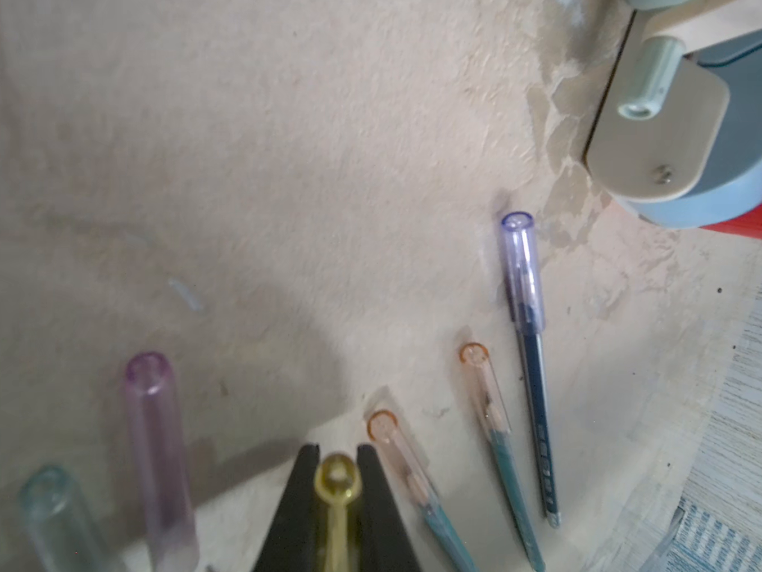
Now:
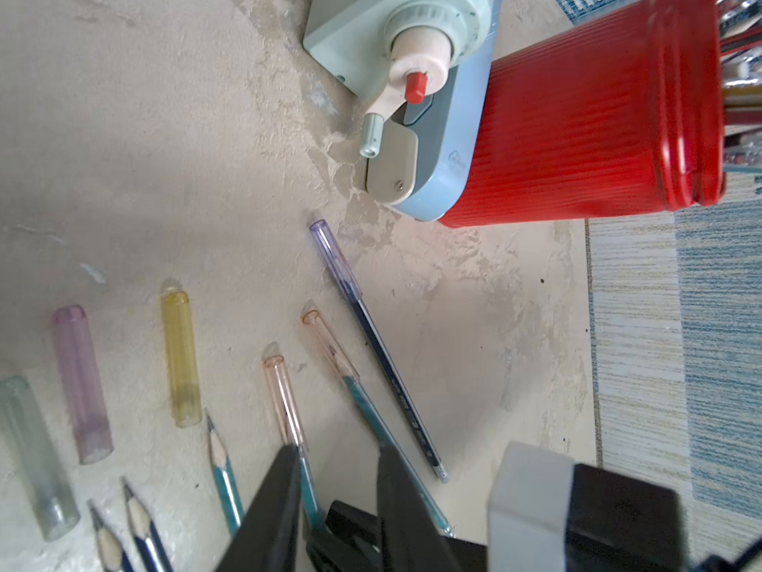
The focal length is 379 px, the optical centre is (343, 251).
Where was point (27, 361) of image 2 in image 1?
[80, 438]
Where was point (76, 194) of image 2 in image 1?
[168, 152]
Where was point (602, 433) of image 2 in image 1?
[699, 453]
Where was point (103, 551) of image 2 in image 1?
out of view
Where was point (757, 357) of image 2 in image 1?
out of view
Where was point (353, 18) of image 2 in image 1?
out of view
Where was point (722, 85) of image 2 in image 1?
out of view
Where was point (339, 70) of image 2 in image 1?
out of view
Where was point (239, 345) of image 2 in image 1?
[375, 391]
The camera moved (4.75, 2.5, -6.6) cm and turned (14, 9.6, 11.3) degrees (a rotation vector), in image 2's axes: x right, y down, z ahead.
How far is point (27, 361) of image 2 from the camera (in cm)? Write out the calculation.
Same point in image 1: (80, 438)
Lens distortion: small, but non-square pixels can throw off triangulation
Depth by eye ~ 11.6 cm
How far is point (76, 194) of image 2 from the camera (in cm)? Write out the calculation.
Same point in image 1: (168, 152)
Lens distortion: small
Corrected for the turn = (168, 152) rotated by (-14, -9.6, -11.3) degrees = (81, 286)
Disparity in y = 286 - 194 = 92 px
Pixels from centre = 286 - 251 = 35 px
Depth = (focal length * move down - pixels from centre * move ahead) / disparity = (379 * 2.5 - 35 * (-6.6)) / 92 = (947.5 - (-231)) / 92 = 1178.5 / 92 = 12.8 cm
